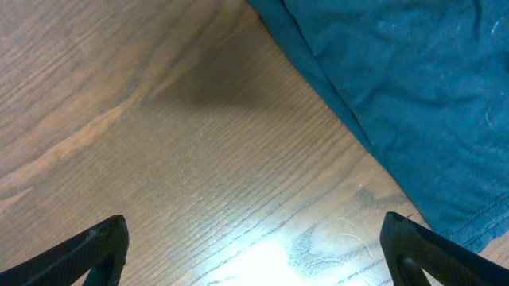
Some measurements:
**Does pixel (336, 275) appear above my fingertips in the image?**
no

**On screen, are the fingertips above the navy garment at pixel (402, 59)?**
no

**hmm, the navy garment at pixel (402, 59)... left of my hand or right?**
right

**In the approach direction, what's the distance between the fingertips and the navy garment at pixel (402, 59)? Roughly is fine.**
~7 inches

